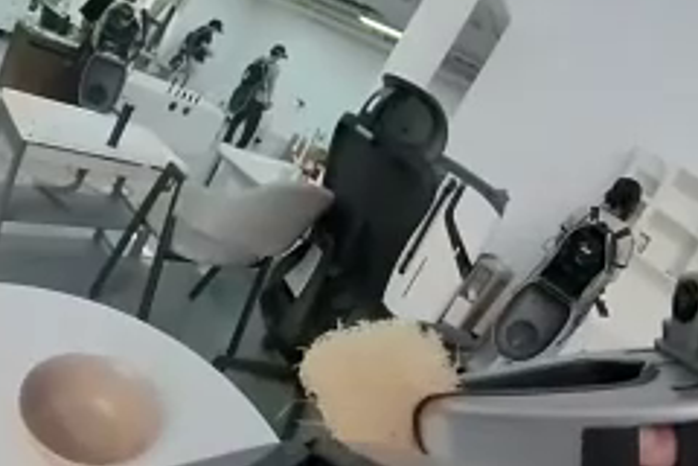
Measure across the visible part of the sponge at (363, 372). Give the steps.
True span ≈ 4.5 cm
Edges: (314, 343), (419, 406)
Apparent span = √((419 − 314)² + (406 − 343)²) = 122 px
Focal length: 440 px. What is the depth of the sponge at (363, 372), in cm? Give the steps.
Distance = focal length × true span / apparent span = 440 × 4.5 / 122 = 16.2 cm
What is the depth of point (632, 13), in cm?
258.4
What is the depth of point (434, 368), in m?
0.155
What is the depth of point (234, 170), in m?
2.405
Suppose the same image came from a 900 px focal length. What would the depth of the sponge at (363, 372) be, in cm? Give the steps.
Distance = focal length × true span / apparent span = 900 × 4.5 / 122 = 33.2 cm
